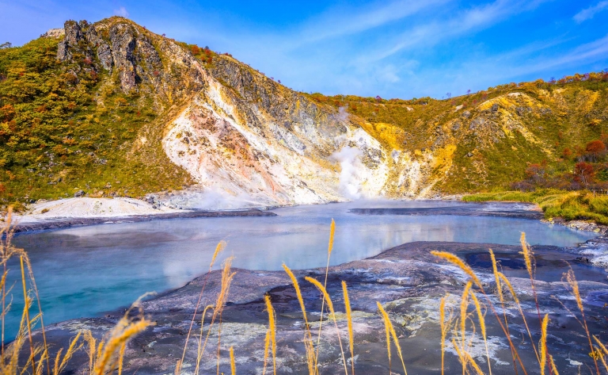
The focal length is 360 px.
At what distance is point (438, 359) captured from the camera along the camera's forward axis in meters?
5.40

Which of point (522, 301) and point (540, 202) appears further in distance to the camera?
point (540, 202)

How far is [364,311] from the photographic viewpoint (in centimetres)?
793

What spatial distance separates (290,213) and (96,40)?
141 feet

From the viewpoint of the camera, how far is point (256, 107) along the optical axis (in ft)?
209

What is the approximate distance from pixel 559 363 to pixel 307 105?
6731 centimetres

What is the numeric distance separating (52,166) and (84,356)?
129 feet

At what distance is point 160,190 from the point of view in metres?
39.0

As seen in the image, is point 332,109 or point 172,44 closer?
point 172,44

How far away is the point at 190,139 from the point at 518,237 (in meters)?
38.1

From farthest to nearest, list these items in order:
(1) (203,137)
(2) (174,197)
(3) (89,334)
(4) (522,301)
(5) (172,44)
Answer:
(5) (172,44) > (1) (203,137) > (2) (174,197) > (4) (522,301) > (3) (89,334)

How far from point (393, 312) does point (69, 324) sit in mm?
6696

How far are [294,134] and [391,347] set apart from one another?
60005mm

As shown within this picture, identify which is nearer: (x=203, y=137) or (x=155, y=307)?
(x=155, y=307)

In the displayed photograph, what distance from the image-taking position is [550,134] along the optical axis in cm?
6581

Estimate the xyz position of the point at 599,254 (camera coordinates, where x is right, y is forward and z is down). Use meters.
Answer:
(11.27, 13.88, 2.53)

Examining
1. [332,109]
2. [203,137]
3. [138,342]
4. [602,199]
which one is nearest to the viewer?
[138,342]

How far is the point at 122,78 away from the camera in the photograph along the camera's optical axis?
170 ft

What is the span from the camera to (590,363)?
514 centimetres

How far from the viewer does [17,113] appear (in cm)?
4131

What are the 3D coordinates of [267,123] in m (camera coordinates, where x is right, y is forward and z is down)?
(-6.16, 62.28, -10.97)

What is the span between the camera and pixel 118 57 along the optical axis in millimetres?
53281

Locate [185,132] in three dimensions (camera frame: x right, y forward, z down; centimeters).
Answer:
(-1510, 4644, -697)
